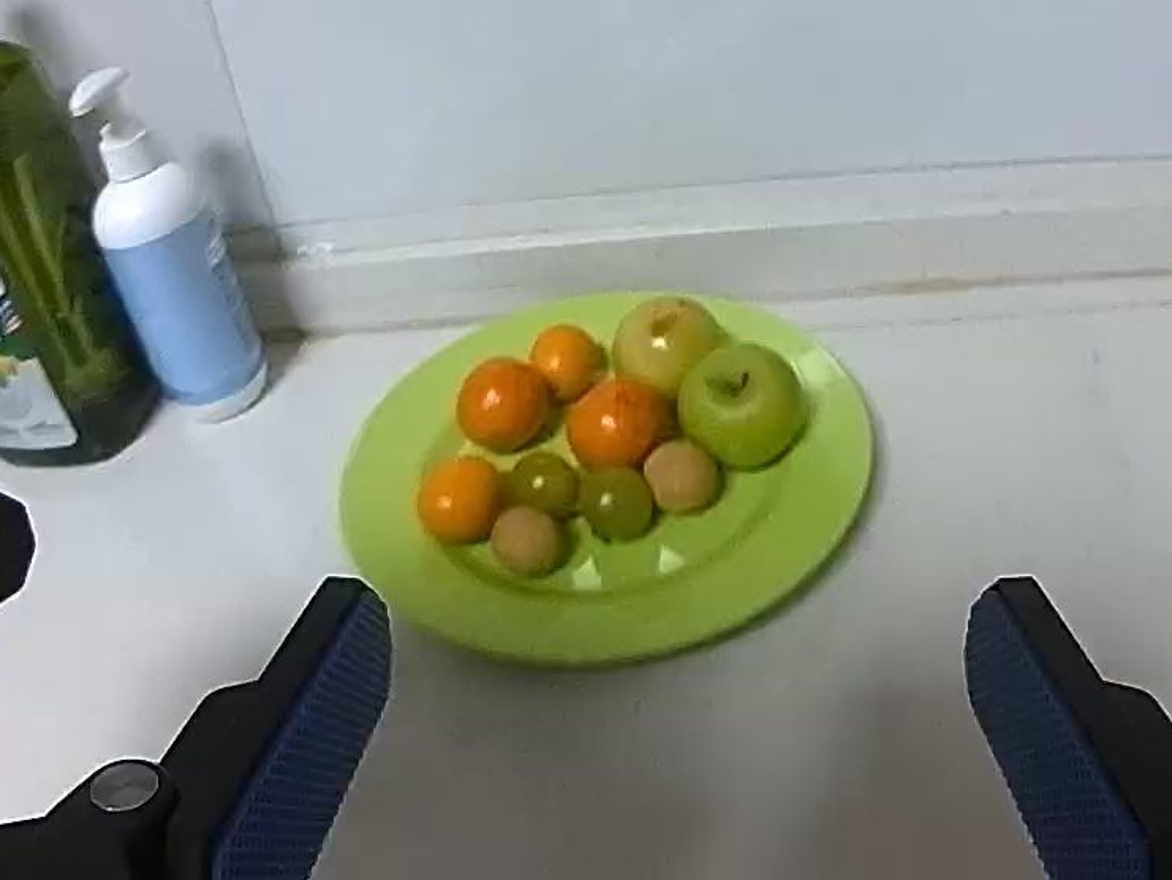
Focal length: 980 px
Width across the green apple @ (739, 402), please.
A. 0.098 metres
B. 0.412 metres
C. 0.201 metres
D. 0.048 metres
D
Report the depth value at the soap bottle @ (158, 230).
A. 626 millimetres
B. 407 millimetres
B
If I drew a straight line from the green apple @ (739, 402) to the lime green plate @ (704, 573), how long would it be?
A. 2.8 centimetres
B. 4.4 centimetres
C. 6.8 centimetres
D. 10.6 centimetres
C
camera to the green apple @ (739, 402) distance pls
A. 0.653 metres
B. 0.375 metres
B
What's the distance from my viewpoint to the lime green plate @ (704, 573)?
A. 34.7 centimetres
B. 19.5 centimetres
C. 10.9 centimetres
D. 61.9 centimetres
A
